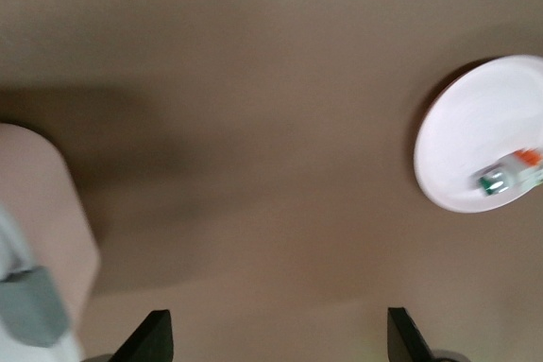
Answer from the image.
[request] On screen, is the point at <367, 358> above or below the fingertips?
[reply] below
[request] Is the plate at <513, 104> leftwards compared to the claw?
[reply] no
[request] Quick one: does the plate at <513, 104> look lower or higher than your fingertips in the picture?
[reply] higher
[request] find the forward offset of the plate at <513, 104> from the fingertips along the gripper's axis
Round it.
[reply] 25 centimetres
